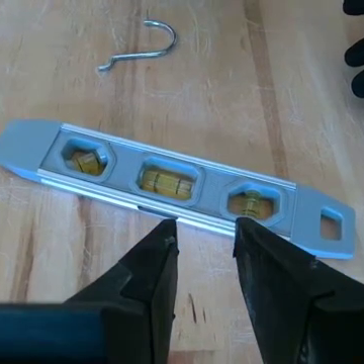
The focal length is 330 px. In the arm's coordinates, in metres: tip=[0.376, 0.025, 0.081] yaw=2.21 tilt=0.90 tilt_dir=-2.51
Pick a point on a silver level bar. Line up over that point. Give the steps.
Silver level bar: at (170, 184)
Spot straight below the gripper: (190, 292)
Gap right in the picture ≈ -0.013 m
Gap up in the picture ≈ 0.062 m
Picture right, in the arm's axes = (cos(yaw), sin(yaw)) = (cos(2.21), sin(2.21)) = (-0.597, 0.803)
Picture up, in the arm's axes = (-sin(yaw), cos(yaw)) = (-0.803, -0.597)
Move = gap right * picture right + gap up * picture up = -0.013 * (-0.597, 0.803) + 0.062 * (-0.803, -0.597) = (-0.042, -0.047) m
New position = tip + move = (0.376, 0.025) + (-0.042, -0.047) = (0.334, -0.022) m
Length of the move = sqrt((-0.042)^2 + (-0.047)^2) = 0.063 m
Lined up to begin with (within 0.02 m)? 0.063 >= 0.02, so no
